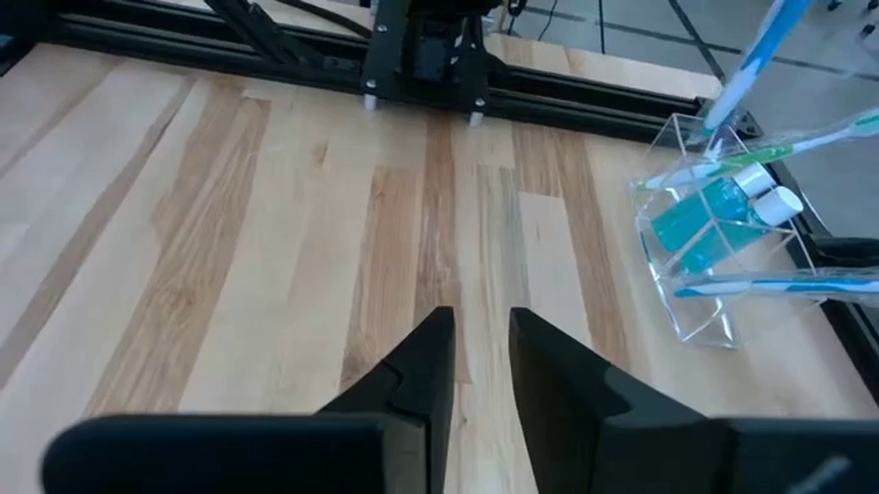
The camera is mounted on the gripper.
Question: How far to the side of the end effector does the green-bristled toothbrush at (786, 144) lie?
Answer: About 259 millimeters to the right.

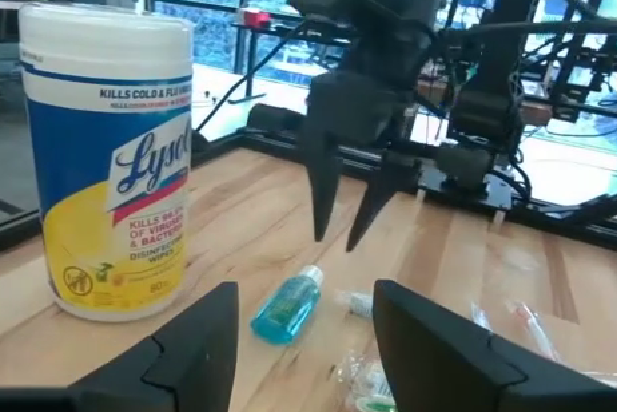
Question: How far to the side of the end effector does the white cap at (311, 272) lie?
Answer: About 25 millimeters to the right.

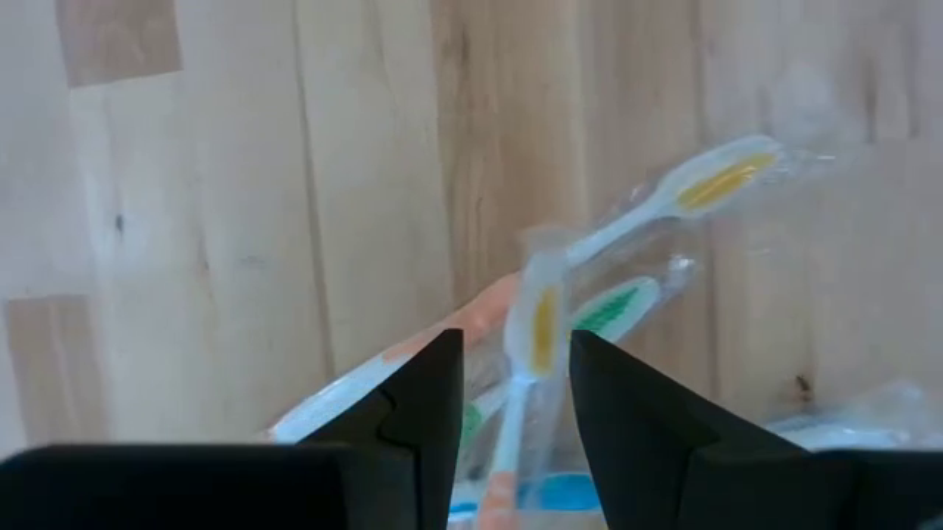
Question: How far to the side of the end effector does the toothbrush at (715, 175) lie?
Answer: About 59 millimeters to the right.

